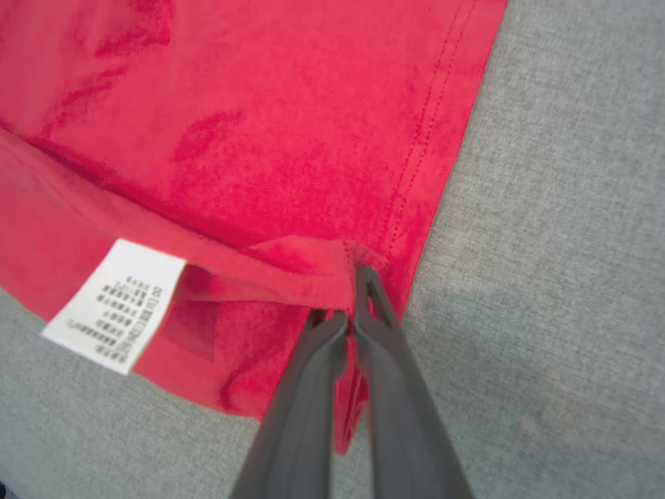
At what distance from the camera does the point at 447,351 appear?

Looks like 11.7cm.

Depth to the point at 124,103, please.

15.8cm from the camera.

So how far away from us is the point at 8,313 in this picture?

I'd say 17.6cm.

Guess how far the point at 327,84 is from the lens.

Close to 13.5cm.

